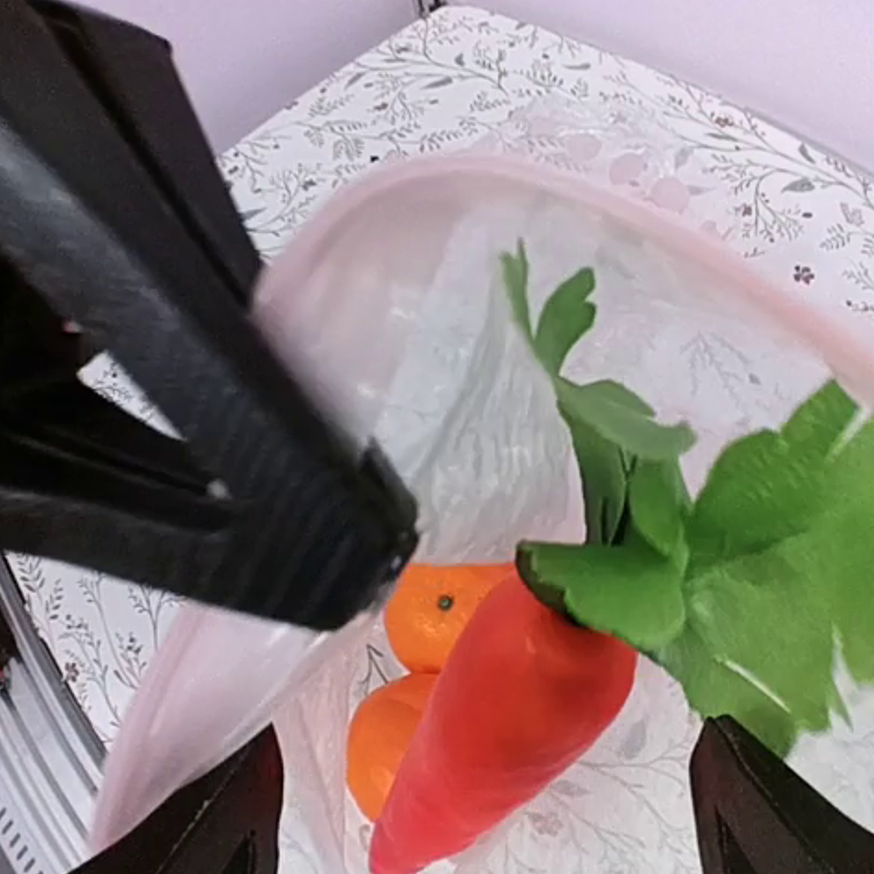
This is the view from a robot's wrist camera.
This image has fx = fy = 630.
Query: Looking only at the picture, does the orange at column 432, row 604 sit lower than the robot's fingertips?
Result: no
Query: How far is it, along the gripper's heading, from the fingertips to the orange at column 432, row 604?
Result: 15.1 centimeters
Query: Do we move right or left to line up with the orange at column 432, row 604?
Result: left
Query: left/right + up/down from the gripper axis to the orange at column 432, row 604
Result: left: 2.1 centimeters and down: 9.6 centimeters
